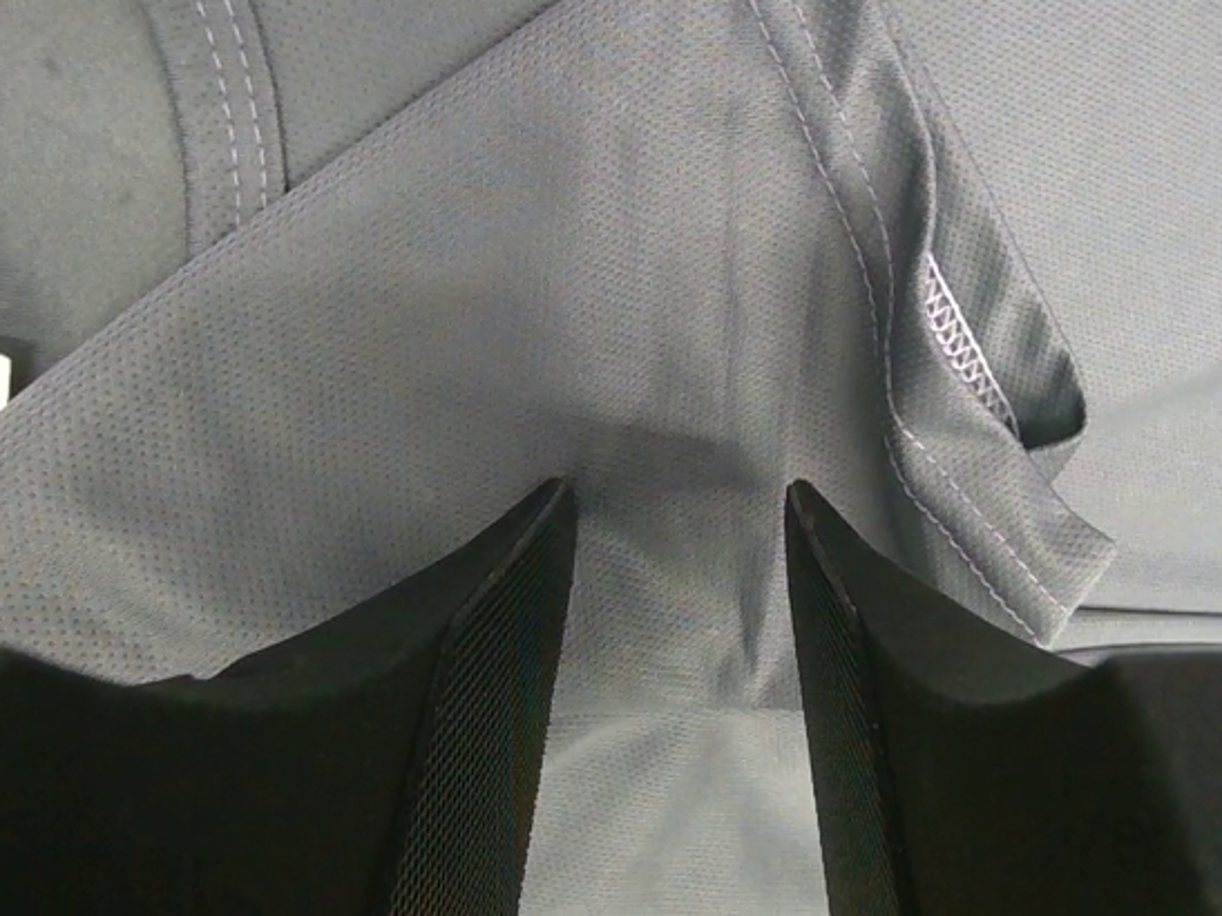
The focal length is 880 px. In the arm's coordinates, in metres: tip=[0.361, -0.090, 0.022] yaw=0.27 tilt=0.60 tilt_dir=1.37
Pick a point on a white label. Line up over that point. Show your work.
White label: at (1, 369)
Going straight down, the gripper lands at: (663, 485)
Gap right in the picture ≈ -0.092 m
Gap up in the picture ≈ 0.031 m
Picture right, in the arm's axes = (cos(yaw), sin(yaw)) = (cos(0.27), sin(0.27)) = (0.964, 0.267)
Picture up, in the arm's axes = (-sin(yaw), cos(yaw)) = (-0.267, 0.964)
Move = gap right · picture right + gap up · picture up = -0.092 · (0.964, 0.267) + 0.031 · (-0.267, 0.964) = (-0.097, 0.005) m
Target = tip + move = (0.361, -0.090) + (-0.097, 0.005) = (0.264, -0.085) m
Length of the move = √((-0.097)² + 0.005²) = 0.097 m
Lined up to begin with (within 0.02 m)? 0.097 ≥ 0.02, so no
